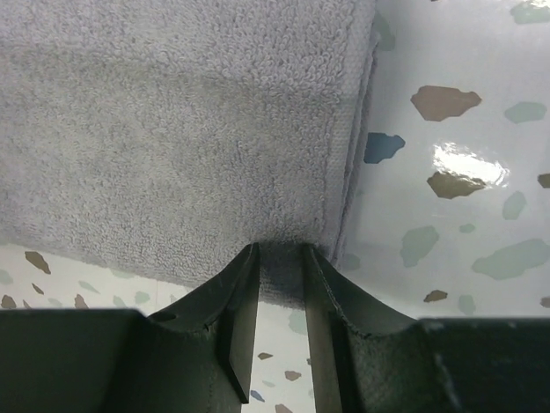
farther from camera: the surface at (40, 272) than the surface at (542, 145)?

yes

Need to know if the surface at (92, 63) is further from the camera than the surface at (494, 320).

yes

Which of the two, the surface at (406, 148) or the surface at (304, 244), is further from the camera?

surface at (304, 244)

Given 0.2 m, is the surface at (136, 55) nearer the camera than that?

yes

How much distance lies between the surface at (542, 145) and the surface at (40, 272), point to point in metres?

0.278

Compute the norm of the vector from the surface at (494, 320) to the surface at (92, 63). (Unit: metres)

0.157

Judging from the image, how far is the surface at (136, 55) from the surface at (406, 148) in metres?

0.107

